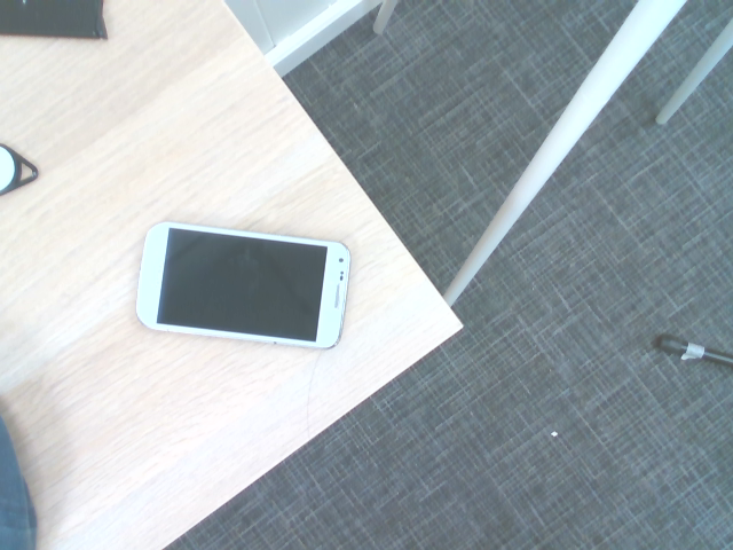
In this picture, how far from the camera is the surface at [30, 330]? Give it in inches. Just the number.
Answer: 17.3
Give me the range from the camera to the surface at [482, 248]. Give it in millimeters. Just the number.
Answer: 721
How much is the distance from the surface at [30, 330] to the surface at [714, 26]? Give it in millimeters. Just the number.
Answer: 1106
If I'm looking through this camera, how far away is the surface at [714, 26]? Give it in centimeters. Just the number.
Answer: 111.7
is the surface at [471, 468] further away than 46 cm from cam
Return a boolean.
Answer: true
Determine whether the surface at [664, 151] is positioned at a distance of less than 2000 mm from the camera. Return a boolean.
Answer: true
